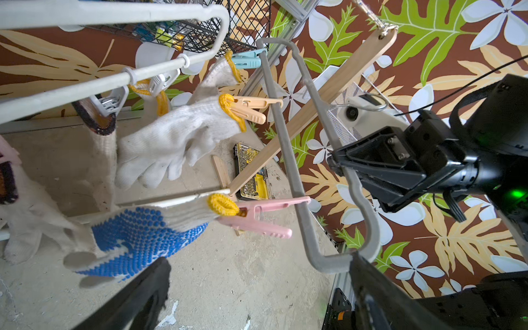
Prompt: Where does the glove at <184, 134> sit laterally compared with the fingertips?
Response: left by 9.9 cm

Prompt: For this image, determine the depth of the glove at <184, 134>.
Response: 23.5 cm

